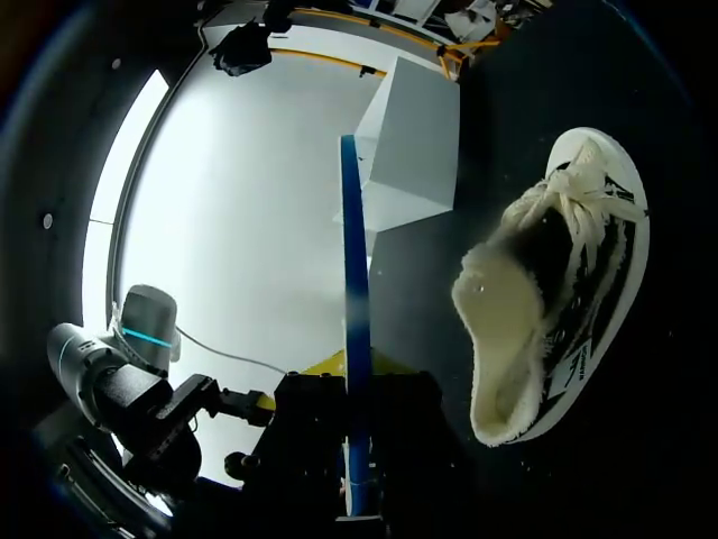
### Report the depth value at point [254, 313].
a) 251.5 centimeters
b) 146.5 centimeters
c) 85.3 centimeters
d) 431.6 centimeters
b

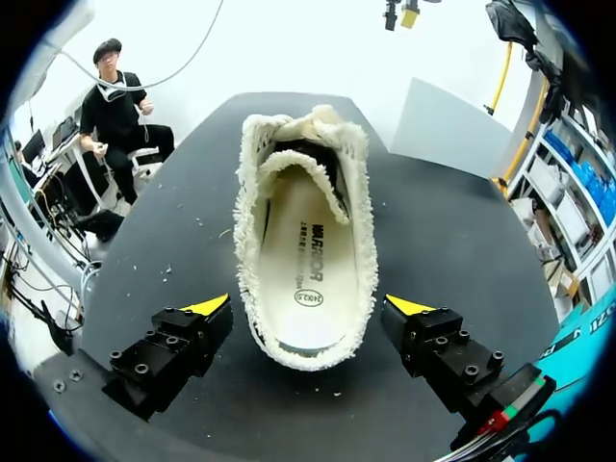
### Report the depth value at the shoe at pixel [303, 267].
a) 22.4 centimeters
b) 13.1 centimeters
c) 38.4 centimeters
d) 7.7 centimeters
b

